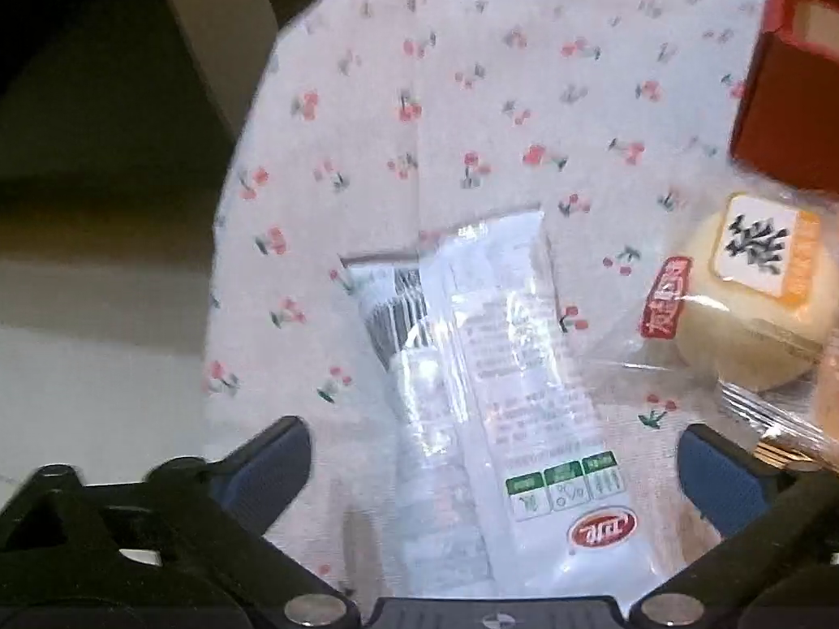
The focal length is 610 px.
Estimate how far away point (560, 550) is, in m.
0.17
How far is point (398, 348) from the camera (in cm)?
19.8
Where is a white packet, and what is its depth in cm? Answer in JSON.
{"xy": [560, 525], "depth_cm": 17.0}
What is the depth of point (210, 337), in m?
0.19
